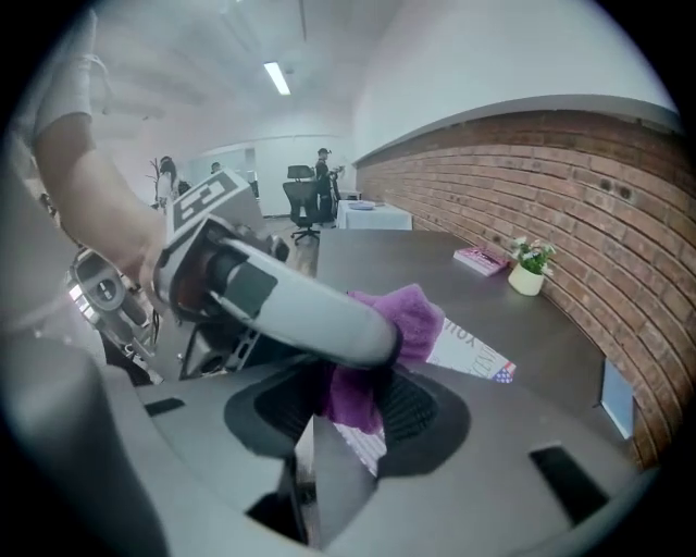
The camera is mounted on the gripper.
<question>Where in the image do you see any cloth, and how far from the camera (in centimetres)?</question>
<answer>(409, 316), 8.4 centimeters</answer>
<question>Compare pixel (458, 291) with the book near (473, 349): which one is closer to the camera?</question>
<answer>book near (473, 349)</answer>
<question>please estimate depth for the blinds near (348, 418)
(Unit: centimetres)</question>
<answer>Not visible.</answer>
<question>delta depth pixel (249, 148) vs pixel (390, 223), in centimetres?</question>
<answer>178.0</answer>
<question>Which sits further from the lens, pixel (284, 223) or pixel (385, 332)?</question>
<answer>pixel (284, 223)</answer>
